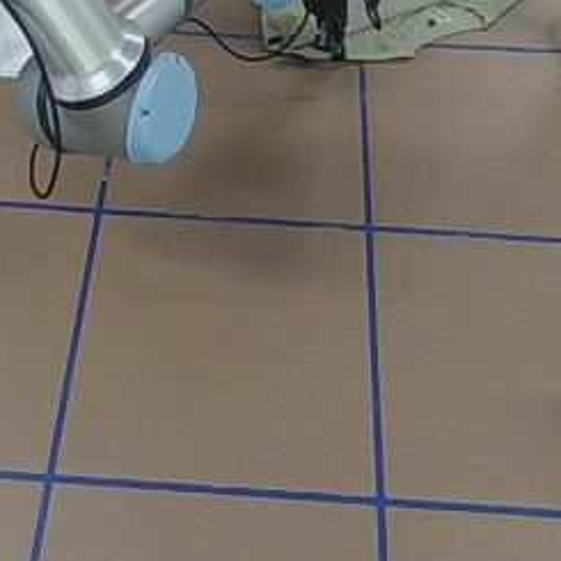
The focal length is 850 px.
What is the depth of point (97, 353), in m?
1.121
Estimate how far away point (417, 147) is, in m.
1.337
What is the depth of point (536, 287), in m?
1.184
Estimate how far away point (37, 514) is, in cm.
100.2
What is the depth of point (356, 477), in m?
1.029
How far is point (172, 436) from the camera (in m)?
1.058
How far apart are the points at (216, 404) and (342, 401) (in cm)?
16.1
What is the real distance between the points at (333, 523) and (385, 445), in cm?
12.1
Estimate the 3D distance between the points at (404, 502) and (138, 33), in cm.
62.2
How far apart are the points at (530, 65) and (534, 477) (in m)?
0.736
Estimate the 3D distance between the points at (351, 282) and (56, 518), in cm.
50.4
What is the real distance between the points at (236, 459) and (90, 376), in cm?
21.9
